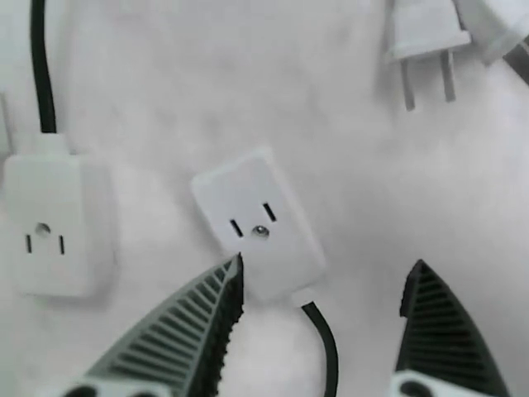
Q1. How far is the white socket from where the picture was taken? (in cm)
A1. 12.6 cm or so.

Q2. Does a 4.9 cm opening suffice to grasp the white socket across its width? Write 1 for yes and 0 for no.
A2. 1

Q3. Give me the longest visible dimension of the white socket. (in cm)
A3. I'd guess 5.0 cm.

